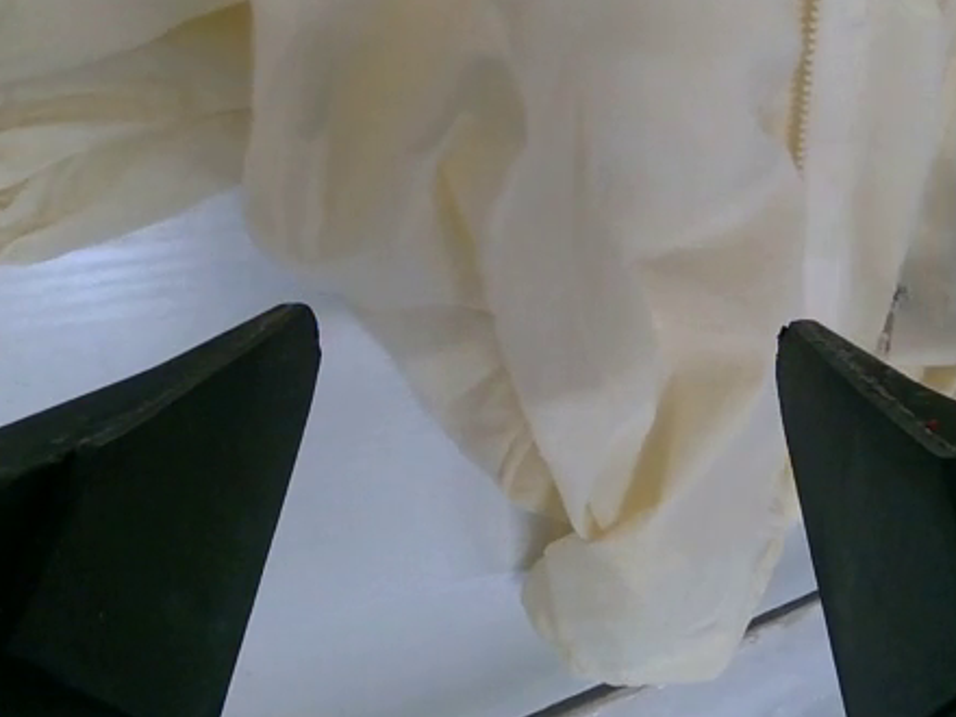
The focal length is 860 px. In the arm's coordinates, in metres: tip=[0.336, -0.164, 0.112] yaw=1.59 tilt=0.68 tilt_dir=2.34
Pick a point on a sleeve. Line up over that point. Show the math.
Sleeve: at (33, 96)
Going straight down, the gripper lands at: (385, 180)
Offset right in the image ~ -0.070 m
Offset up in the image ~ 0.027 m
Image right, in the arm's axes = (cos(yaw), sin(yaw)) = (cos(1.59), sin(1.59)) = (-0.019, 1.000)
Image up, in the arm's axes = (-sin(yaw), cos(yaw)) = (-1.000, -0.019)
Move = offset right * image right + offset up * image up = -0.070 * (-0.019, 1.000) + 0.027 * (-1.000, -0.019) = (-0.026, -0.071) m
Goal = tip + move = (0.336, -0.164) + (-0.026, -0.071) = (0.310, -0.235) m
Distance to move = sqrt((-0.026)**2 + (-0.071)**2) = 0.076 m
Lined up already (within 0.02 m)? 0.076 >= 0.02, so no
